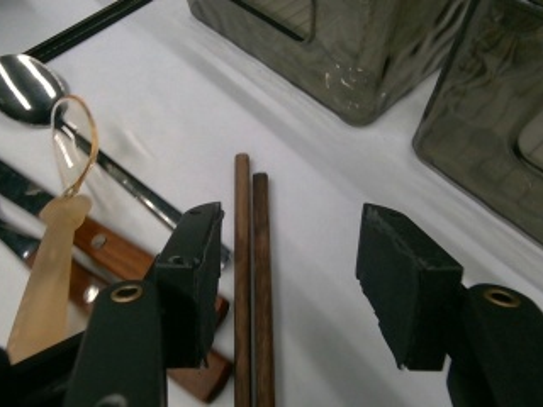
Depth to the small translucent amber spoon at (51, 262), please.
1. 13.6 cm 2. 20.3 cm 3. 9.1 cm
=> 1
Can you estimate how far the spot at (436, 200) is from the small translucent amber spoon at (51, 262)?
1. 15.8 cm 2. 11.0 cm
=> 1
Which is the more distant of the spot at (436, 200) and the spot at (306, 111)?
1. the spot at (306, 111) 2. the spot at (436, 200)
=> 1
Does the spot at (16, 346) appear closer to the camera than the spot at (22, 226) in this picture?
1. No 2. Yes
=> 2
